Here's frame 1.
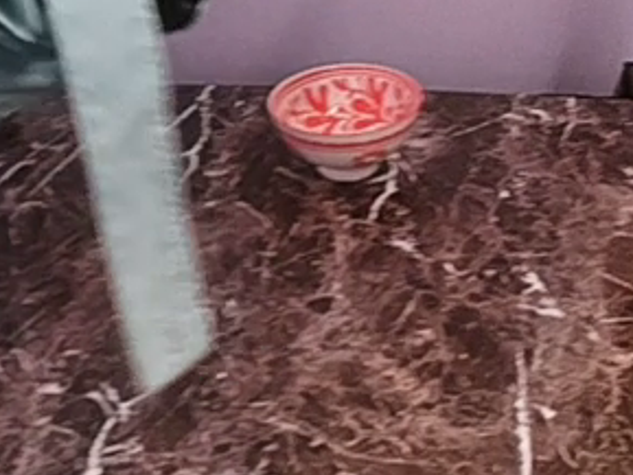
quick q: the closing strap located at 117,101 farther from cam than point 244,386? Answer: nope
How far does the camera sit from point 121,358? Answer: approximately 17.1 inches
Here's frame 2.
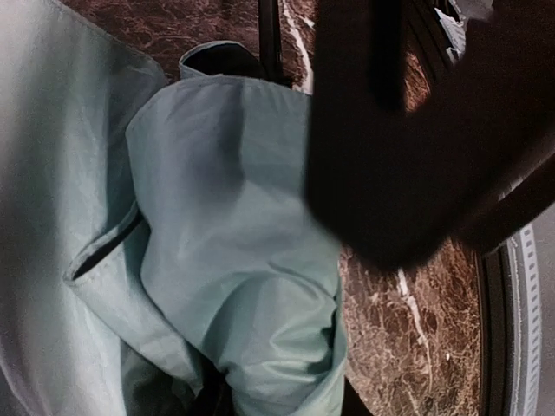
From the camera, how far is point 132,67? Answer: approximately 4.8 inches
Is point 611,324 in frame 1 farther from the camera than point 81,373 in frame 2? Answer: yep
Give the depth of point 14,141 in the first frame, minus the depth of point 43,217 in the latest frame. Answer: 22.3 inches
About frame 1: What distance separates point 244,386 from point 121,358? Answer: approximately 3.1 inches
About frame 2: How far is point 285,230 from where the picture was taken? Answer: approximately 2.8 inches
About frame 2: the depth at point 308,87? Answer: approximately 6.1 inches
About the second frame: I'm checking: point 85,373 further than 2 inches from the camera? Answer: yep
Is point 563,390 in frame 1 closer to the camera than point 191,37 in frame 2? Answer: nope
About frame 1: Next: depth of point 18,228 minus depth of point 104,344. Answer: approximately 4.0 inches
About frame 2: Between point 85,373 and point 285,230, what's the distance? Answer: approximately 3.8 inches
